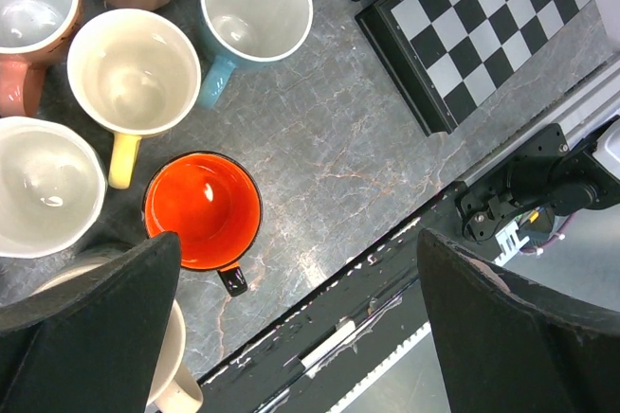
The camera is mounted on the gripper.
Input: How far left or right of the fingertips is the yellow handle at x=126, y=142? Report lengths in centimeters.
Output: left 11 cm
Input: the orange cup at x=202, y=195 or the light blue handle at x=221, y=69 closer to fingers
Output: the light blue handle
